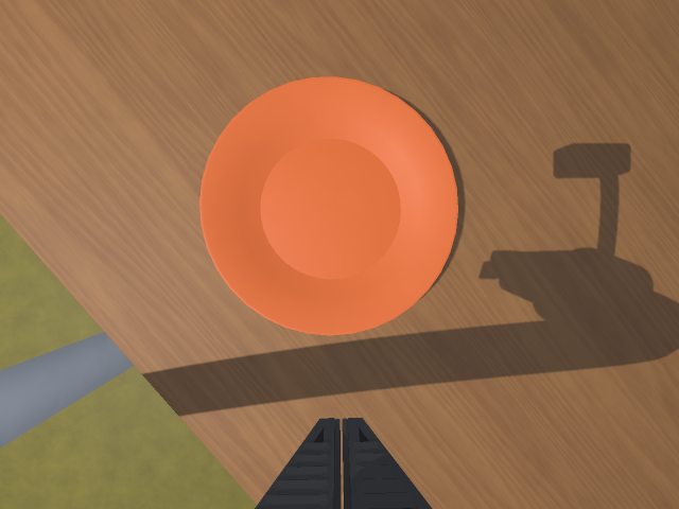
**Is the plate at (329, 206) in excess of 29 inches from the lens? (yes/no)**
no

**Work out how far the spot at pixel (54, 245) is from the camera's viewpoint.**
around 13.4 inches

**Find the distance between the spot at pixel (279, 445) and the camera.**
around 14.1 inches

**What depth would a depth sensor at the camera report for the spot at pixel (6, 164)?**
around 13.2 inches

**Find the distance between the spot at pixel (671, 308) and the camera.**
around 15.4 inches

